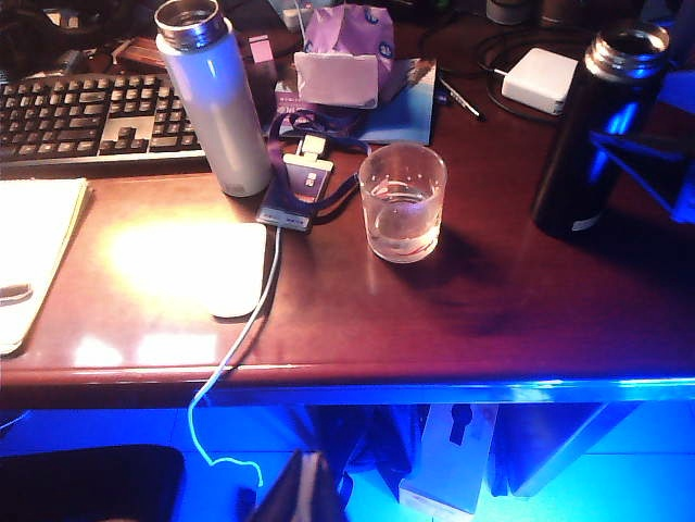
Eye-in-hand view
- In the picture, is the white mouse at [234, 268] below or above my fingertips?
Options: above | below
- above
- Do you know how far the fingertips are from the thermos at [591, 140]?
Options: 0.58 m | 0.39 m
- 0.39 m
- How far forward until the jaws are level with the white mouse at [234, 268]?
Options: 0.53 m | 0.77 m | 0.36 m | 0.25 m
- 0.36 m
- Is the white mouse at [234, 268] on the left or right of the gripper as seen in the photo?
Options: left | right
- left
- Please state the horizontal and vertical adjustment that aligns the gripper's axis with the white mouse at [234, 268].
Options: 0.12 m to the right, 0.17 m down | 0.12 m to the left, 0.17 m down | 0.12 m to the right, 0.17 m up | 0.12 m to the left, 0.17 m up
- 0.12 m to the left, 0.17 m down
